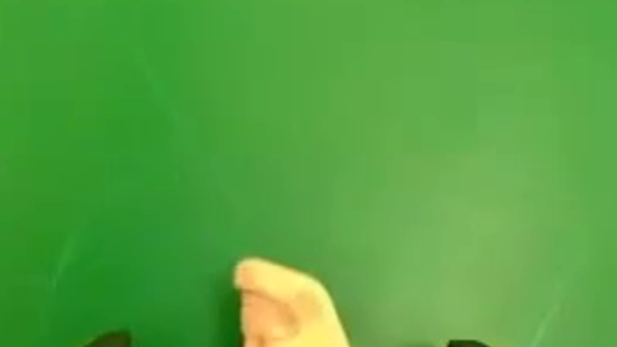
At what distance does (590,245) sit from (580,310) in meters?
0.011

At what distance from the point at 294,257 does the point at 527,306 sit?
1.45 inches

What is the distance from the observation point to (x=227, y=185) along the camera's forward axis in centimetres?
11.8

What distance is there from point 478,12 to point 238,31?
0.135 ft

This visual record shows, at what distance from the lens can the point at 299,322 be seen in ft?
0.342

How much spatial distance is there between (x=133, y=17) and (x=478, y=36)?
0.189 ft

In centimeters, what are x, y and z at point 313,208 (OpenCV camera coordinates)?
(0.0, 0.6, 11.9)

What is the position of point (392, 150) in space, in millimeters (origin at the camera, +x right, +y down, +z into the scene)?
(13, -4, 125)

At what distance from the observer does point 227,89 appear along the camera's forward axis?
0.404ft

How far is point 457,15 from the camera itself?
134mm

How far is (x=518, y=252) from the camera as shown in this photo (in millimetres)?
123

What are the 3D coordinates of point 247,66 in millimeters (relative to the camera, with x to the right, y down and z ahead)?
(-10, -17, 125)

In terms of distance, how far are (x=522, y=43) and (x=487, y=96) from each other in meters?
0.012

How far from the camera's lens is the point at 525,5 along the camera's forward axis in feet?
0.449

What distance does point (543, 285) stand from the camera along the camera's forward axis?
0.122 metres

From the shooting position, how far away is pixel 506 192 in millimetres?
125

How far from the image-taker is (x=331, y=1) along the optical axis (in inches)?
5.16

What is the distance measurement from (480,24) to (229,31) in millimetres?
43
